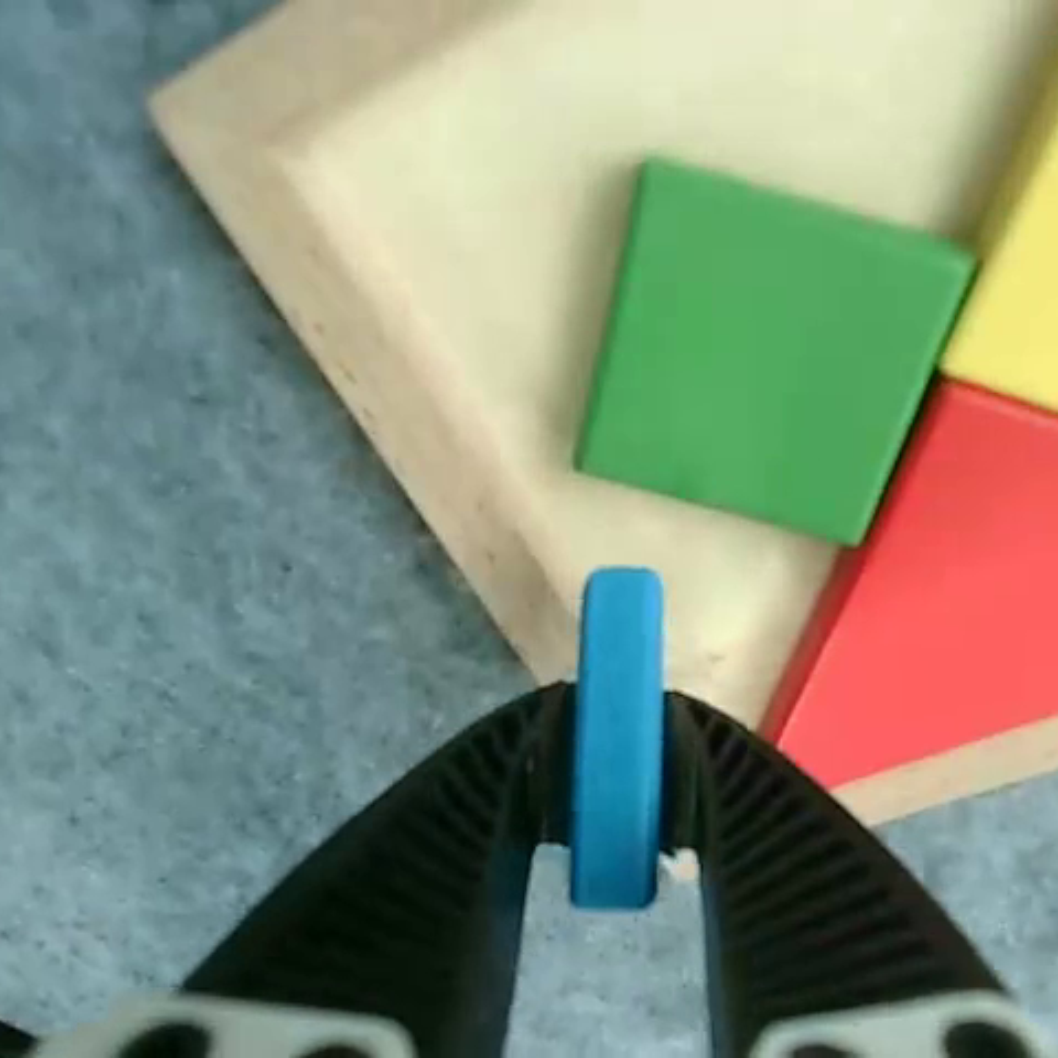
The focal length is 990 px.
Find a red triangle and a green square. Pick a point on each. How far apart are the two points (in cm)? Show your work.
Red triangle: at (1050, 563), depth ≈ 11.7 cm
Green square: at (781, 325), depth ≈ 10.4 cm
Gap in the image plane ≈ 4.2 cm
Depth gap = 11.7 - 10.4 = 1.3 cm
Total distance = √(gap in the image plane² + depth gap²) = √(4.2² + 1.3²) = 4.4 cm
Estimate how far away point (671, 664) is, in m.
0.137
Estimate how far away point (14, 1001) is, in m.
0.184
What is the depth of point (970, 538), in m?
0.116
